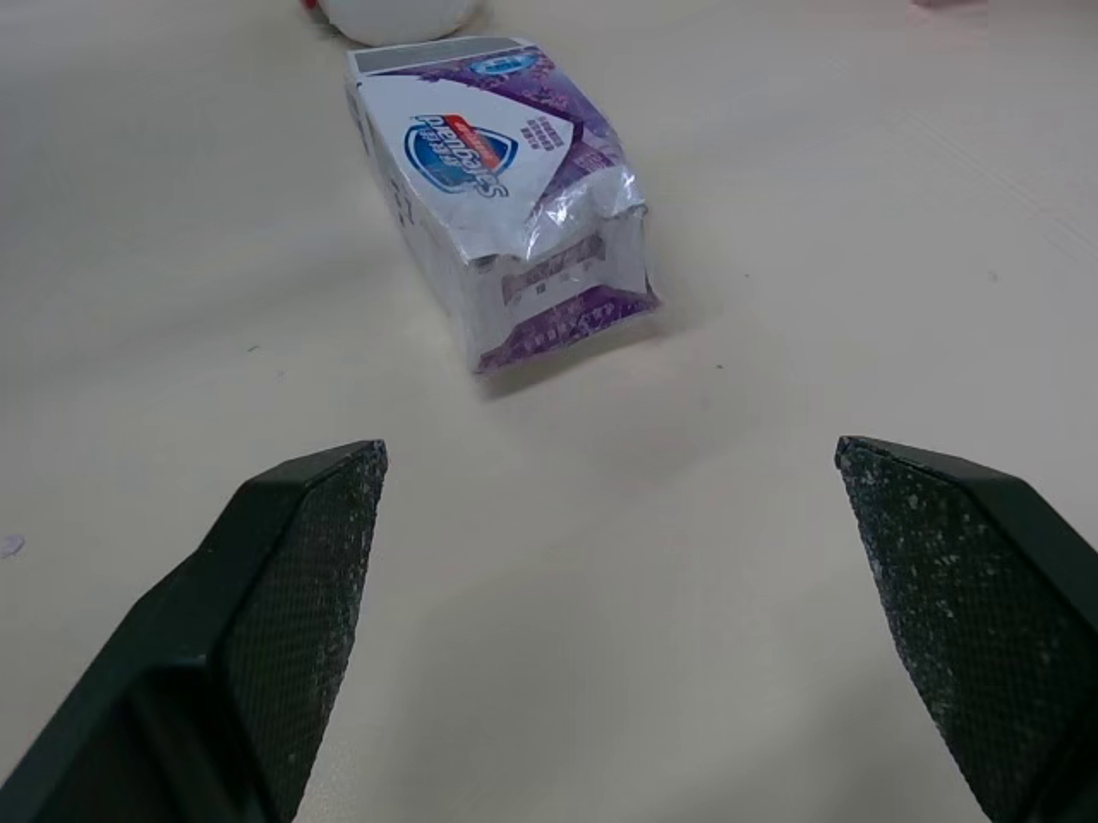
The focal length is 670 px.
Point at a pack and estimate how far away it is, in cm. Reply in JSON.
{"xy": [501, 196], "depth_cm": 15.9}
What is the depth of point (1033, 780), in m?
0.062
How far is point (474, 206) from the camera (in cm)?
15.5
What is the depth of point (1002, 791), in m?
0.066
